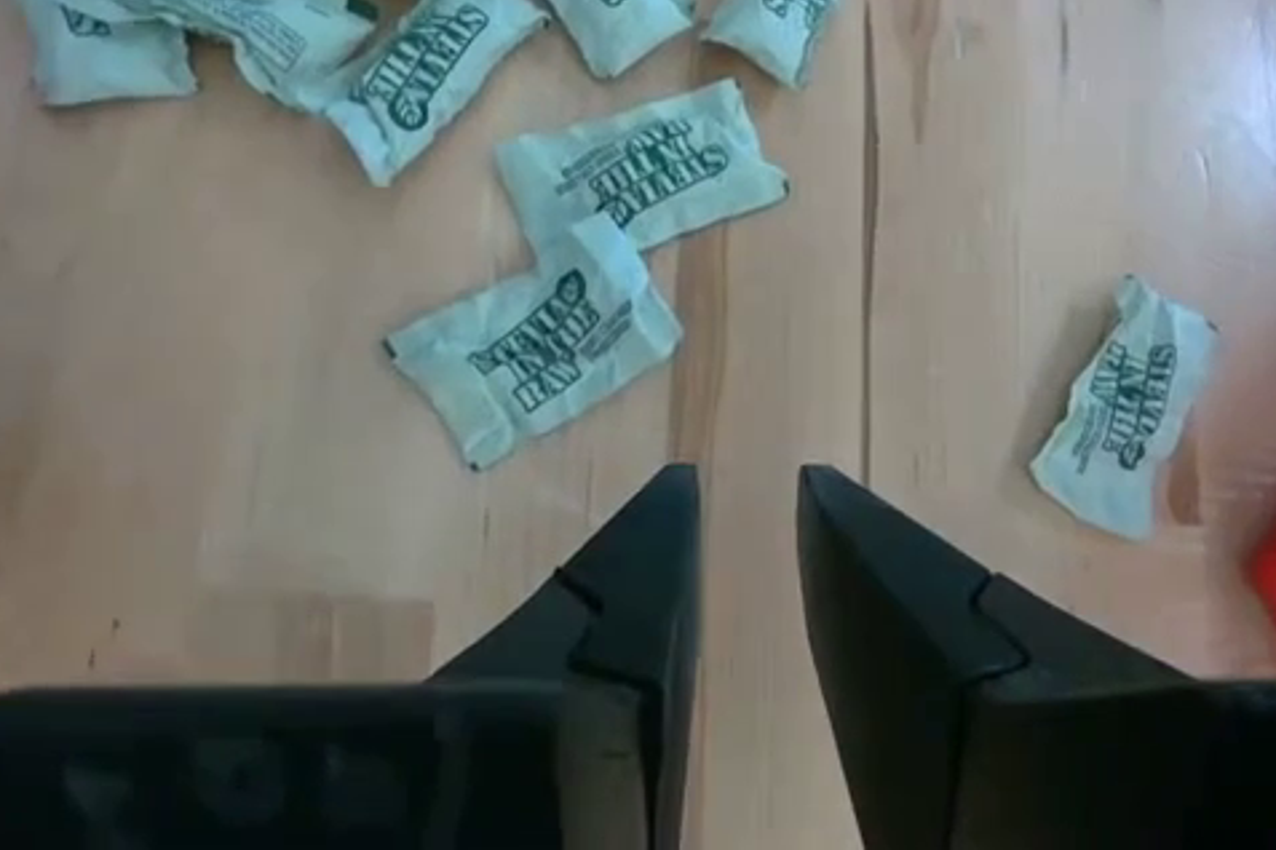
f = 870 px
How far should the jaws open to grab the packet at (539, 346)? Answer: 3.1 centimetres.
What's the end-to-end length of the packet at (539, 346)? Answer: 5.0 centimetres.
